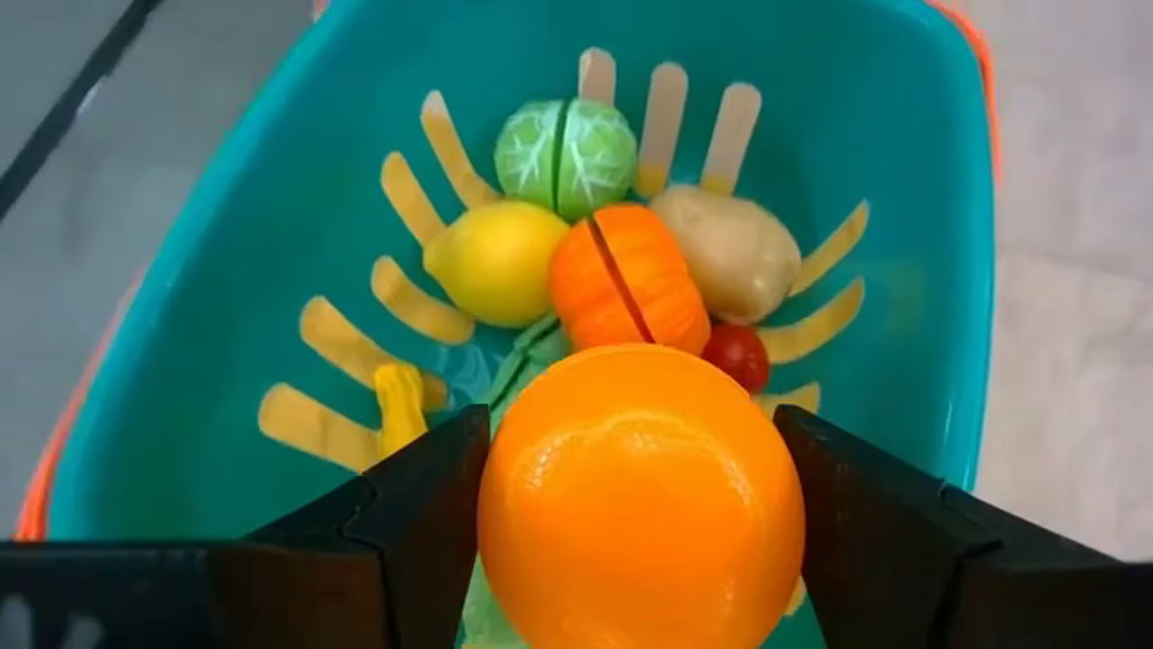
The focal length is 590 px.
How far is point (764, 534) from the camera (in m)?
0.076
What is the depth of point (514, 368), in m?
0.190
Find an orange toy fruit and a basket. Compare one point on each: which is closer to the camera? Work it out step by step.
Orange toy fruit: at (642, 520), depth ~ 7.7 cm
Basket: at (802, 105), depth ~ 19.0 cm
Depths: 7.7 < 19.0
Answer: orange toy fruit
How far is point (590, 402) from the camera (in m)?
0.082
